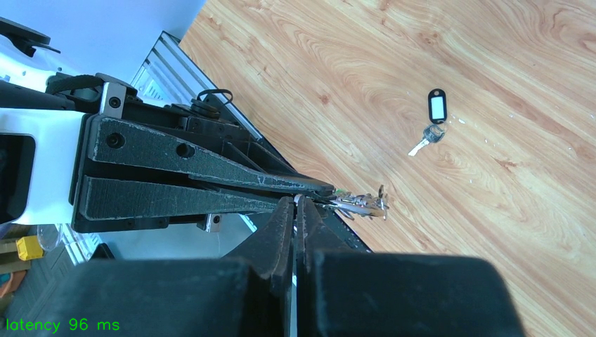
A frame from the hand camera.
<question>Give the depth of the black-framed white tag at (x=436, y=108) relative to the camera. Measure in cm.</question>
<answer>40.3</answer>
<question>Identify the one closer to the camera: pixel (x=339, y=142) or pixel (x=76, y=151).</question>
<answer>pixel (x=76, y=151)</answer>
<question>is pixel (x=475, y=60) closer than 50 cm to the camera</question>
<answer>yes</answer>
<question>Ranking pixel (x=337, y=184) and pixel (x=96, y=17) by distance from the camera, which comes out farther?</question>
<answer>pixel (x=96, y=17)</answer>
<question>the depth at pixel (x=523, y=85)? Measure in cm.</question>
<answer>36.5</answer>
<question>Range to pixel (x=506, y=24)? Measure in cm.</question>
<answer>37.6</answer>
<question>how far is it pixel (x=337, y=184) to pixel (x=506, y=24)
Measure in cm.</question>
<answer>30.2</answer>
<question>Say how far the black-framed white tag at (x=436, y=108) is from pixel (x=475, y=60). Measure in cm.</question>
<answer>7.6</answer>
